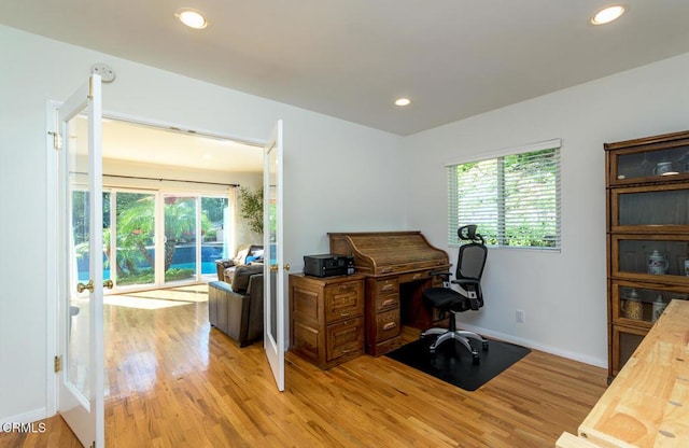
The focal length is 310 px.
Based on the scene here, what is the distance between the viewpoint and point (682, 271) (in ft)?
7.17

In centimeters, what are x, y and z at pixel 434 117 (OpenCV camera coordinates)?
(106, -125, 366)

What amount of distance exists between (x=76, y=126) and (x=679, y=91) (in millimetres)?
4247

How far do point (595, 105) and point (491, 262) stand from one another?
1.76 metres

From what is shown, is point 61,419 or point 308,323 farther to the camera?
point 308,323

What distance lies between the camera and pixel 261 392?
2375mm

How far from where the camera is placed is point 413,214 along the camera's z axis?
430 centimetres

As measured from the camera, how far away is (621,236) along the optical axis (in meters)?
2.38

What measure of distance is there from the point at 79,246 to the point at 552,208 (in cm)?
387

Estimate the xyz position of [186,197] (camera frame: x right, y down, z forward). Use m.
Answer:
(-3.46, -0.58, 6.83)

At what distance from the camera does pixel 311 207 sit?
3436 millimetres

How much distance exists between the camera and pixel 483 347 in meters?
3.12

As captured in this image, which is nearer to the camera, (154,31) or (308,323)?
(154,31)

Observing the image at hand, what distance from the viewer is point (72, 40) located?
6.97ft

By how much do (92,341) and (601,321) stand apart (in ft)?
12.4

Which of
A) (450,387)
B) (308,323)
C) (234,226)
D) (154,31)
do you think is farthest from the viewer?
(234,226)

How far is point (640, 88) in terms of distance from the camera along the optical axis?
2.55 meters

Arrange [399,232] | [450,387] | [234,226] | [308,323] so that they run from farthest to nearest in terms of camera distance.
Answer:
[234,226], [399,232], [308,323], [450,387]

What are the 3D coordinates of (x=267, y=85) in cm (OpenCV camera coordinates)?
(-70, -125, 281)

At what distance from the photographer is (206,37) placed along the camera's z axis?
2.08 meters

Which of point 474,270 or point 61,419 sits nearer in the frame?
point 61,419

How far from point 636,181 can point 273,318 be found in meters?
3.10

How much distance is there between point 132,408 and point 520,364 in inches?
123
